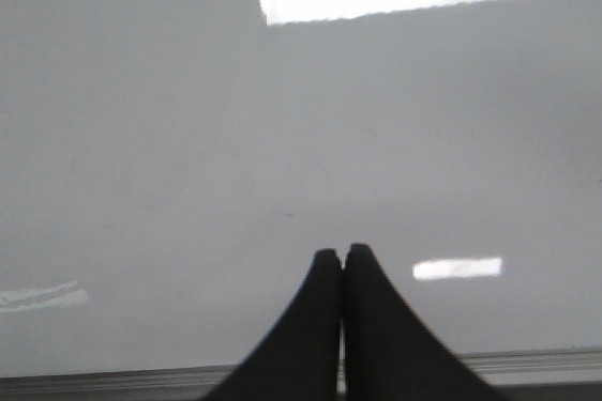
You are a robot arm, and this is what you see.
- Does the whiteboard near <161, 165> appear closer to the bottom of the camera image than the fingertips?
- no
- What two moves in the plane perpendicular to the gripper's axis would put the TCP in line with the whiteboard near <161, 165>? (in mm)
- left: 116 millimeters / down: 60 millimeters
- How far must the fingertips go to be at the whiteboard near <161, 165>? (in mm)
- 249 millimeters
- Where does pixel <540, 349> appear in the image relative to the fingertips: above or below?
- below
